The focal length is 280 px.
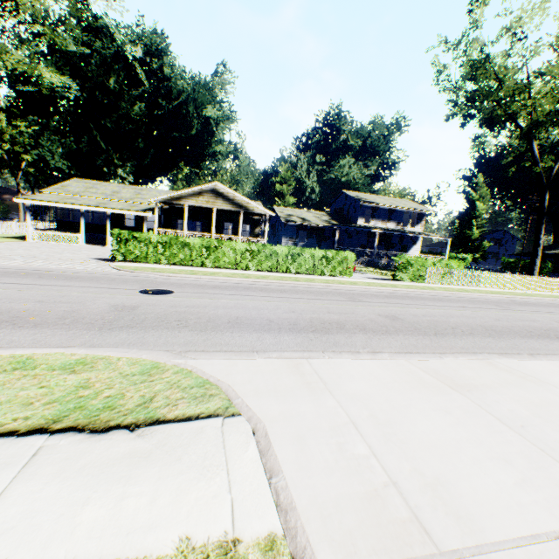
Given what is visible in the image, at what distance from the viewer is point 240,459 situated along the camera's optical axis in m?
2.65

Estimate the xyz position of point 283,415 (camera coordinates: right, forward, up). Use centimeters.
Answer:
(5, 344, -167)

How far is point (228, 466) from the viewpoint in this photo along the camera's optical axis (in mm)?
2555

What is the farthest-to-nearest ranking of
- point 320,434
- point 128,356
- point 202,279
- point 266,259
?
point 266,259, point 202,279, point 128,356, point 320,434

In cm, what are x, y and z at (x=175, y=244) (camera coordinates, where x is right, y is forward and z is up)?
(-631, 1703, 216)

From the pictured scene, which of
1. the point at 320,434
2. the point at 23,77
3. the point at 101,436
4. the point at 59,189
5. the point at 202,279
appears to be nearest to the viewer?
the point at 101,436

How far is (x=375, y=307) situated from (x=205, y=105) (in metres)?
53.6

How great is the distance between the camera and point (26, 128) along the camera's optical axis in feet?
137

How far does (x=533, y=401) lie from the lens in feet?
14.4

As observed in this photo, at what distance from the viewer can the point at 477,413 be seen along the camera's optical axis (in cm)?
390

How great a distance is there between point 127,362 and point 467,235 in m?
66.7

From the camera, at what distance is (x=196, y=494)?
2254 millimetres

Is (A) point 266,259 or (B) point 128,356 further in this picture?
(A) point 266,259

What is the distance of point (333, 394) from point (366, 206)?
36554 mm

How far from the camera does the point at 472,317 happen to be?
1046 cm

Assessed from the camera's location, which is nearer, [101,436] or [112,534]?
[112,534]

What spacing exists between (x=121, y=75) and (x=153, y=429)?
2277 inches

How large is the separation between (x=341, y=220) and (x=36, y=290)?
35374 mm

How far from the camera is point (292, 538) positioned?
6.57ft

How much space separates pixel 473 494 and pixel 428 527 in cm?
70

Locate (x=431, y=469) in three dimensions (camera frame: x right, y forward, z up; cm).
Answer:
(154, 285, -193)

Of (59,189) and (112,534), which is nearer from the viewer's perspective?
(112,534)

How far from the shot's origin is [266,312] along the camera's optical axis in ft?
27.3
